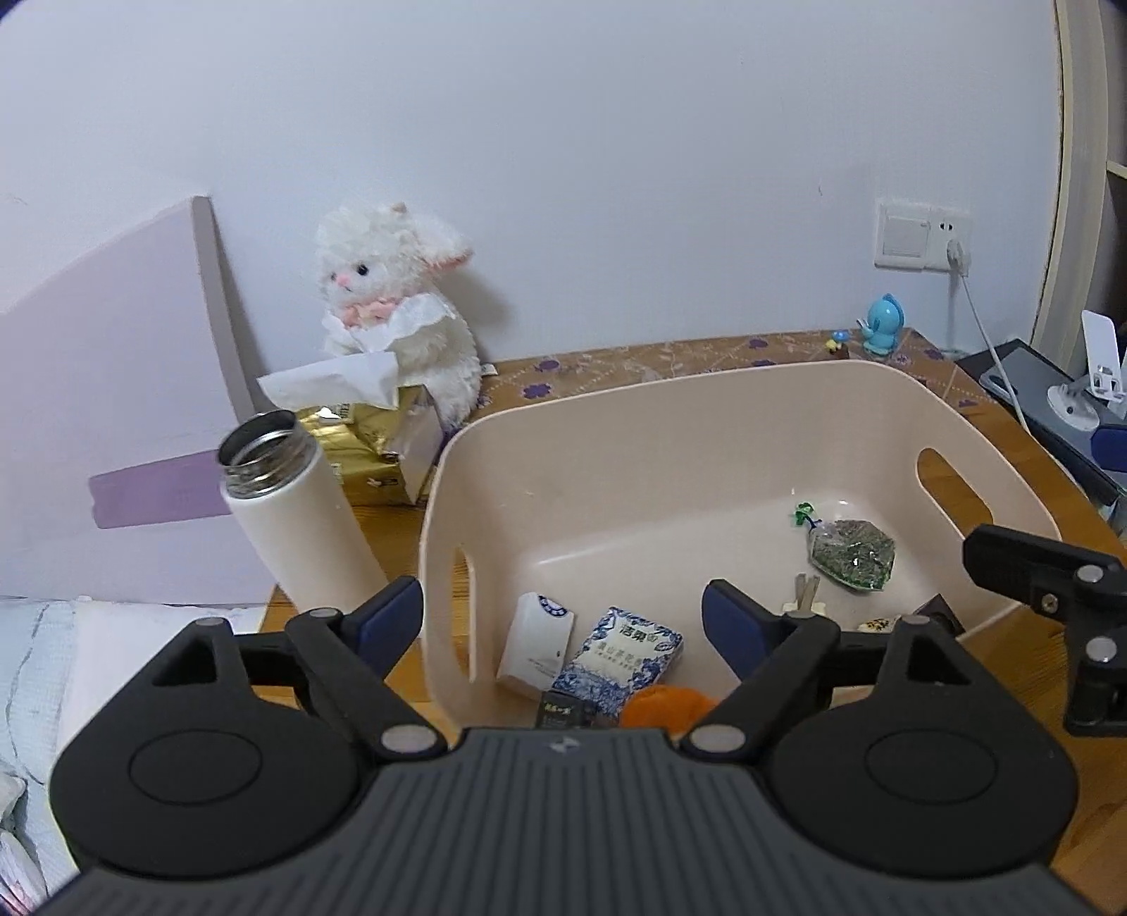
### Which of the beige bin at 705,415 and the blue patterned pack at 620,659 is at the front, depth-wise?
I'd say the blue patterned pack.

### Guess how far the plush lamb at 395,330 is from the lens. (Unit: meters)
Looks like 0.44 meters.

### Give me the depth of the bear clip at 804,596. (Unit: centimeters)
Maybe 30 centimeters.

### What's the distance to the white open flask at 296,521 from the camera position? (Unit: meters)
Roughly 0.25 meters from the viewpoint.

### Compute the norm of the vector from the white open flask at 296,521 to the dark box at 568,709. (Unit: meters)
Somewhere around 0.17 meters.

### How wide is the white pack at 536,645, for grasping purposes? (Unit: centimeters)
Best guess: 3 centimeters.

